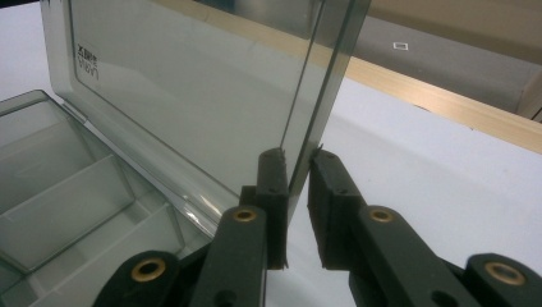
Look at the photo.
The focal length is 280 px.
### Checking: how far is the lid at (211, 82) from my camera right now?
The lid at (211, 82) is at a depth of 4.8 inches.

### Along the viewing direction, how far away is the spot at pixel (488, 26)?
The camera is separated from the spot at pixel (488, 26) by 46.3 inches.

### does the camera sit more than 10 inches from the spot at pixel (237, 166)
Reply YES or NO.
NO

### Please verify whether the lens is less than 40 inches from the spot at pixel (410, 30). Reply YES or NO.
NO

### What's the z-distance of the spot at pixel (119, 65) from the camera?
The spot at pixel (119, 65) has a depth from the camera of 6.6 inches.

